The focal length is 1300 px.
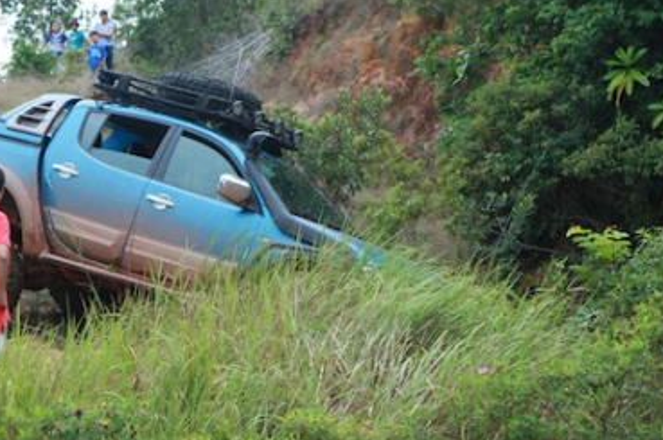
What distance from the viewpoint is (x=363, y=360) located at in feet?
23.0

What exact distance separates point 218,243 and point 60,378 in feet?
10.4

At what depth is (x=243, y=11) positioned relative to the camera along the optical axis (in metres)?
25.6

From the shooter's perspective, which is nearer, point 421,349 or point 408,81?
point 421,349

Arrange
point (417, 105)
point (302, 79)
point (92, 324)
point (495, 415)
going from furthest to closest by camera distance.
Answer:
1. point (302, 79)
2. point (417, 105)
3. point (92, 324)
4. point (495, 415)

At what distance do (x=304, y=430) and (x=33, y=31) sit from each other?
1485 inches

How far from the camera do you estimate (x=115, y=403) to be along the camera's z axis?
6.22m

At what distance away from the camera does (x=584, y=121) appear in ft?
36.8

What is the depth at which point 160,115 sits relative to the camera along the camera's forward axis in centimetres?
1066

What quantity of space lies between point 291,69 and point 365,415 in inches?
615

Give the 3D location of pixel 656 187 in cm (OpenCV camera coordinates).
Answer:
(271, -27, 1086)

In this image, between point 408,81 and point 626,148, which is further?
point 408,81

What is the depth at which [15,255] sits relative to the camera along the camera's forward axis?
10.3 meters

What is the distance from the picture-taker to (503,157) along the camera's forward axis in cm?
1135

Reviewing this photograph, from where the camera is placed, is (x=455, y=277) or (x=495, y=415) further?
(x=455, y=277)

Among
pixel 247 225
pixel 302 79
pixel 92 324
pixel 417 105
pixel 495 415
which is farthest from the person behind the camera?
pixel 302 79

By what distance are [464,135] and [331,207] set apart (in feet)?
5.44

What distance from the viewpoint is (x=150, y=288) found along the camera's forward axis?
31.2ft

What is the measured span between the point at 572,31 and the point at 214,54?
46.7 feet

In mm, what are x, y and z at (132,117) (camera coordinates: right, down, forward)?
(-1621, -830, 10595)

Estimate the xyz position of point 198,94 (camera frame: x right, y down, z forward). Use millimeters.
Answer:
(-1102, -1039, 10814)

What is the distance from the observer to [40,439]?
579 centimetres

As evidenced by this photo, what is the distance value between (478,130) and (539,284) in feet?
7.60
